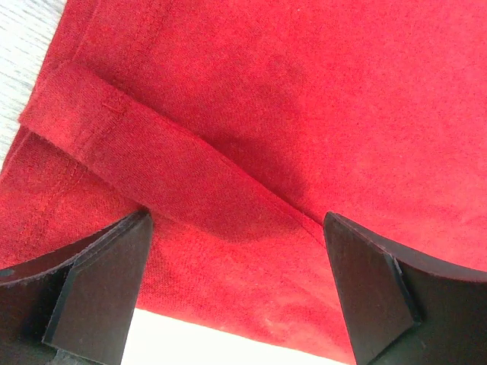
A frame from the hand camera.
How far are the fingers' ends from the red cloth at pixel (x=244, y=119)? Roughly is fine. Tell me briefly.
Distance is 5 cm.
